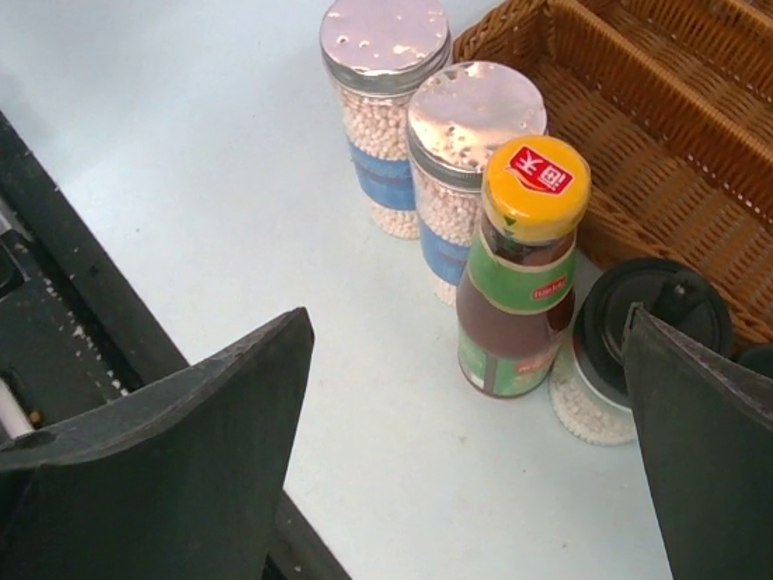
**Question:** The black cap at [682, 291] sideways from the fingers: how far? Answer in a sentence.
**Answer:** Seen from the wrist camera, the black cap at [682, 291] is offset from the fingertips by 7.8 cm to the right.

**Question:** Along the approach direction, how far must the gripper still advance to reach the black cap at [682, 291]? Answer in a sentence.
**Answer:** The approach-axis offset between the TCP and the black cap at [682, 291] is 4.6 cm.

